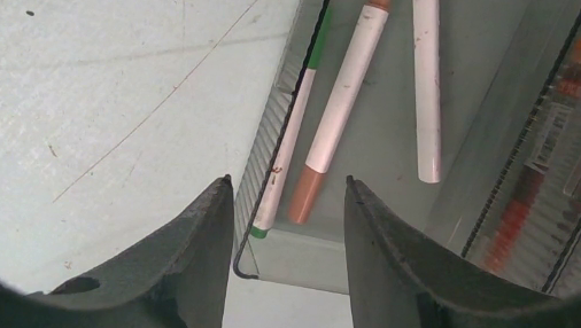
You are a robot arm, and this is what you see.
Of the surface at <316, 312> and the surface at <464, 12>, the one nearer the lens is the surface at <464, 12>.
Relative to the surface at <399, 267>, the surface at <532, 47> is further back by 7.3 in.
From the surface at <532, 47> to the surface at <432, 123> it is 3.0 in.
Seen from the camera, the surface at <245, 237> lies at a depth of 10.1 in.
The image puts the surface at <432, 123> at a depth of 10.1 in.
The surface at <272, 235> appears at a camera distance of 11.0 in.
